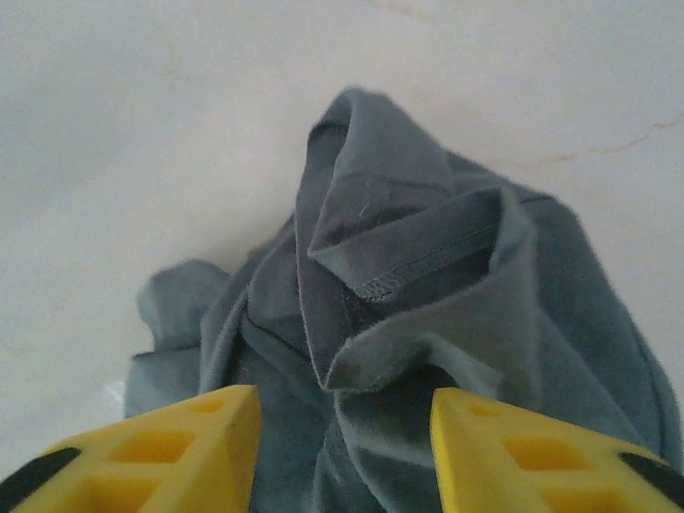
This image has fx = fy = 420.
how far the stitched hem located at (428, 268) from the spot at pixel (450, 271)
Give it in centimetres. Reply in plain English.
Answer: Estimated: 0.8 centimeters.
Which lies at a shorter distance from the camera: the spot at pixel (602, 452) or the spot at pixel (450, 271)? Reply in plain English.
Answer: The spot at pixel (602, 452) is the nearer one.
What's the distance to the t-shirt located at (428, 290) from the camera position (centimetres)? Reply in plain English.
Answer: I'd estimate 12.8 centimeters.
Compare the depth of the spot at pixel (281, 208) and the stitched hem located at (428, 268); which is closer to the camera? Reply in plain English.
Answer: The stitched hem located at (428, 268).
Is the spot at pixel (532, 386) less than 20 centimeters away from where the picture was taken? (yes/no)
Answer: Yes.
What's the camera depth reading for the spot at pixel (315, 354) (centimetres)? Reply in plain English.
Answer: It's roughly 12.1 centimeters from the lens.
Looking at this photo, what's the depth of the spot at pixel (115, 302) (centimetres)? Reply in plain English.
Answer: 24.6 centimeters.
